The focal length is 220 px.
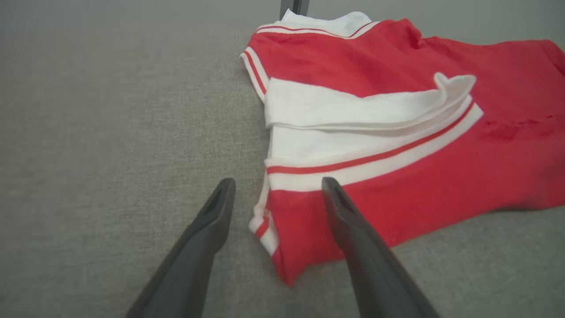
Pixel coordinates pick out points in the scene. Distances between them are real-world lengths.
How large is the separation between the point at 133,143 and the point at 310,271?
126 millimetres

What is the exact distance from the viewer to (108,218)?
10.5cm

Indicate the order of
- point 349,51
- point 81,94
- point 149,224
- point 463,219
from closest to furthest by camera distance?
point 149,224 → point 463,219 → point 81,94 → point 349,51

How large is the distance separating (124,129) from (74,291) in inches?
3.67

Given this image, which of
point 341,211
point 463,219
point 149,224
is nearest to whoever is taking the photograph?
point 341,211

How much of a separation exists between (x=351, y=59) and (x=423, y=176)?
0.128 meters

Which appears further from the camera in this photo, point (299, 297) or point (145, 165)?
point (145, 165)

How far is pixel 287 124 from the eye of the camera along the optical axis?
12.6 cm

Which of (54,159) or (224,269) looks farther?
(54,159)

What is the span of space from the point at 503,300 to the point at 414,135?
0.325 ft

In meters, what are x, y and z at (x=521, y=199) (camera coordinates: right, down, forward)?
(0.150, 0.019, 0.130)

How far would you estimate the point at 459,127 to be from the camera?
0.465 feet

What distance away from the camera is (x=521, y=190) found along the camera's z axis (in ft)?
0.430

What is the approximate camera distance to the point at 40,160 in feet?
0.390

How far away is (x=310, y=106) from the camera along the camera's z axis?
0.444ft

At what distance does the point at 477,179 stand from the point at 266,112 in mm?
138

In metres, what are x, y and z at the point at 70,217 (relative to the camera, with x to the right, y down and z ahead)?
(-0.105, 0.024, 0.103)

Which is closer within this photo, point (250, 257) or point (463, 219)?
point (250, 257)

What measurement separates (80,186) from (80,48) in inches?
6.85

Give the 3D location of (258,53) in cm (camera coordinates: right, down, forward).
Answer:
(-2.1, -9.7, 18.2)

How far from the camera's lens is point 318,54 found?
20.2 centimetres

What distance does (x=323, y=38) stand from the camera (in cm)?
22.3

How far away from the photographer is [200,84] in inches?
6.75
